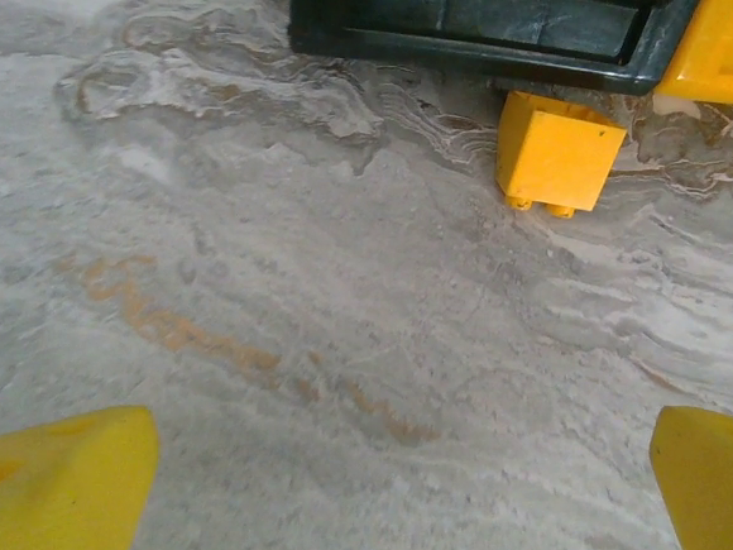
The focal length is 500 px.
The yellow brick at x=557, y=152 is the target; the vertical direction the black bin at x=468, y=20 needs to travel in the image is down.
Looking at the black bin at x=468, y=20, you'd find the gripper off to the left in this shot.
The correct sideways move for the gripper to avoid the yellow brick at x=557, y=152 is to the left.
